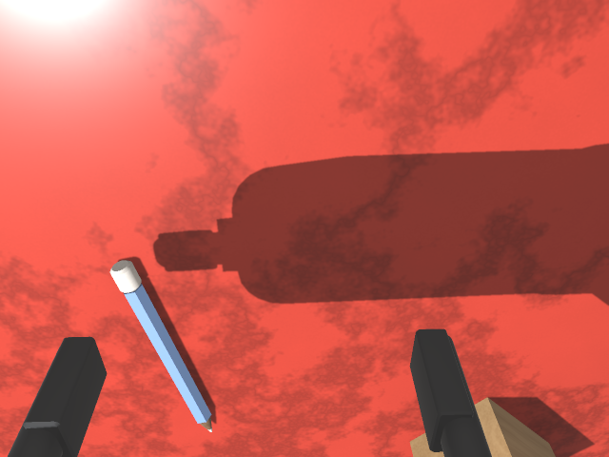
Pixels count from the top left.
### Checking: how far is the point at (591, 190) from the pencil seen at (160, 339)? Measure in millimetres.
156 millimetres

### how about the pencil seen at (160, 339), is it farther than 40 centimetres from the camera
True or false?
false

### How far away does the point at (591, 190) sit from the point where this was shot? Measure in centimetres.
16.6 centimetres

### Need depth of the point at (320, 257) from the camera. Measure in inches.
6.9 inches

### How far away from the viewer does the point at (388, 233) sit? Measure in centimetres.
17.2 centimetres

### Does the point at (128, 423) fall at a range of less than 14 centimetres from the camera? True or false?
false

